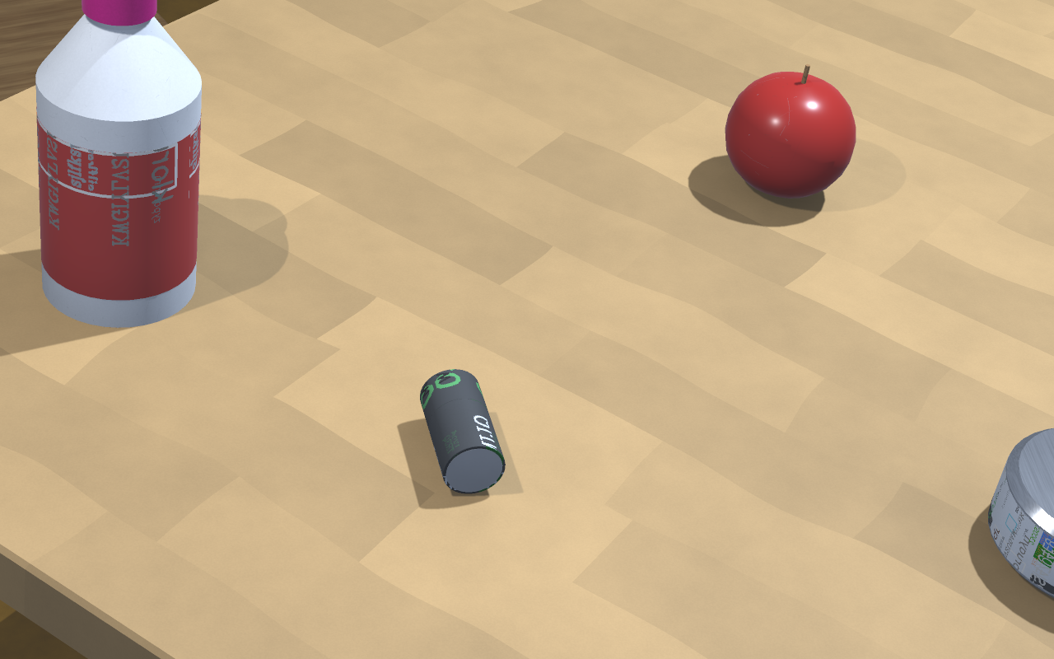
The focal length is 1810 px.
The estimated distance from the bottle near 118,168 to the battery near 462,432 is 179 mm.
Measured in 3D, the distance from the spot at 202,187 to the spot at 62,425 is 190 mm.
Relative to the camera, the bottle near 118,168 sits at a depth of 749 mm.
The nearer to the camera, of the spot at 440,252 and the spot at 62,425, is the spot at 62,425.
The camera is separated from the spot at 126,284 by 785 mm.
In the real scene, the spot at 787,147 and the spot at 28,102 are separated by 390 mm, point to point.
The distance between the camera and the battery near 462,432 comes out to 734 mm.
